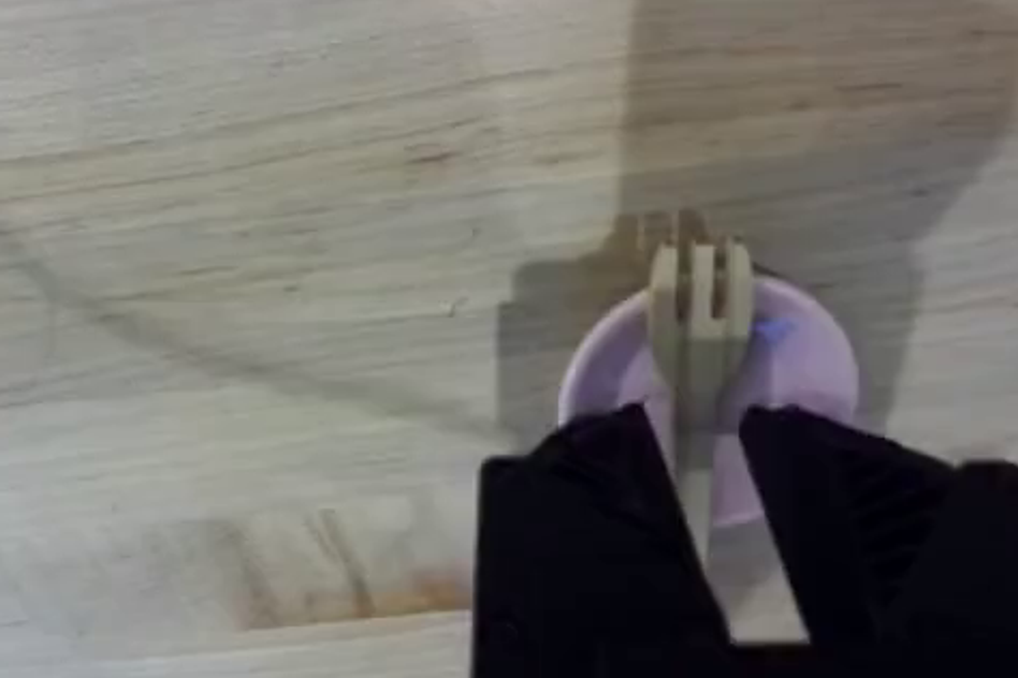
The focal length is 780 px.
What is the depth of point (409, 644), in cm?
26.1
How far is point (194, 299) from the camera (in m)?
0.203
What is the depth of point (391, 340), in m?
0.209
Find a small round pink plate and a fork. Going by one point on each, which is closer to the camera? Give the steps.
Small round pink plate: at (797, 372), depth ≈ 20.8 cm
Fork: at (703, 267), depth ≈ 18.6 cm
Depths: 18.6 < 20.8
Closer: fork
